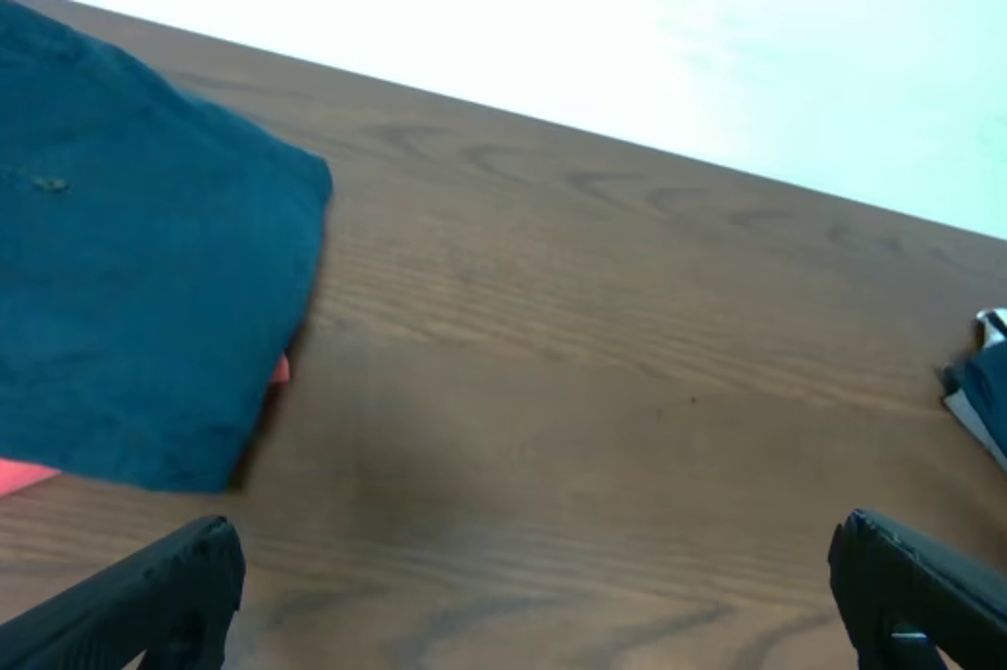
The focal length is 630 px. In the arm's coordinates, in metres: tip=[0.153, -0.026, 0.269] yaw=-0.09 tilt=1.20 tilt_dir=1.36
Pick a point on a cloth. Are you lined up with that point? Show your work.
Cloth: pixel (122, 212)
Where the gripper would land if lowered vertically: below the image
Gap right in the image ≈ -0.192 m
Gap up in the image ≈ 0.252 m
Image right, in the arm's axes = (cos(yaw), sin(yaw)) = (cos(-0.09), sin(-0.09)) = (0.996, -0.090)
Image up, in the arm's axes = (-sin(yaw), cos(yaw)) = (0.090, 0.996)
Move = gap right × image right + gap up × image up = -0.192 × (0.996, -0.090) + 0.252 × (0.090, 0.996) = (-0.169, 0.268) m
Goal = tip + move = (0.153, -0.026) + (-0.169, 0.268) = (-0.016, 0.242) m
Distance to move = √((-0.169)² + 0.268²) = 0.317 m
Lined up (within 0.02 m)? 0.317 ≥ 0.02, so no
